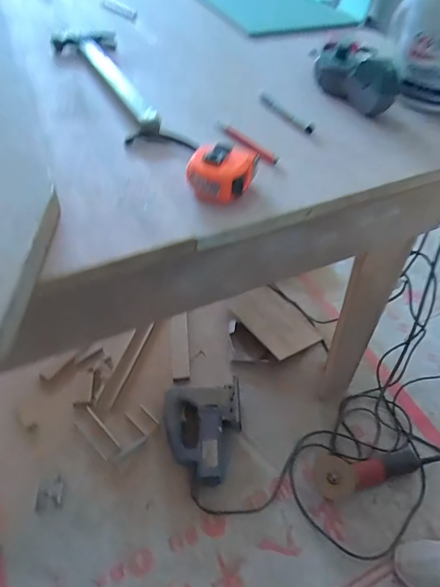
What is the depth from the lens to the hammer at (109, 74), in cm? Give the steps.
Edges: (54, 34), (159, 129)
Physical size across the line of sight ≈ 22.1 cm
Size in the image = √((159 − 54)² + (129 − 34)²) = 142 px
Focal length ≈ 400 px
Depth = focal length × physical size ÷ size in the image = 400 × 22.1 ÷ 142 = 62.3 cm
